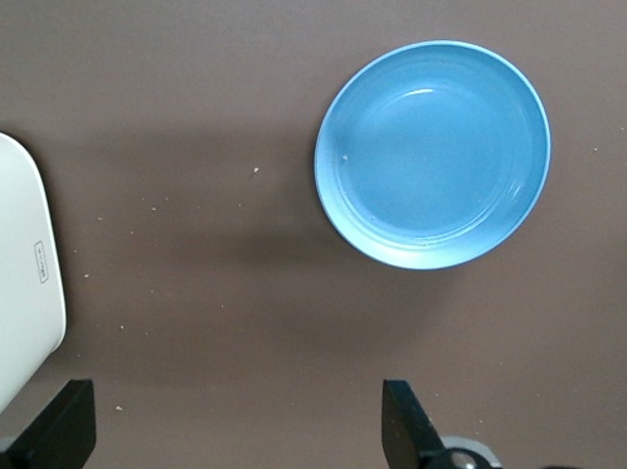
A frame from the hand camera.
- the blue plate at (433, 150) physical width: 0.20 m.
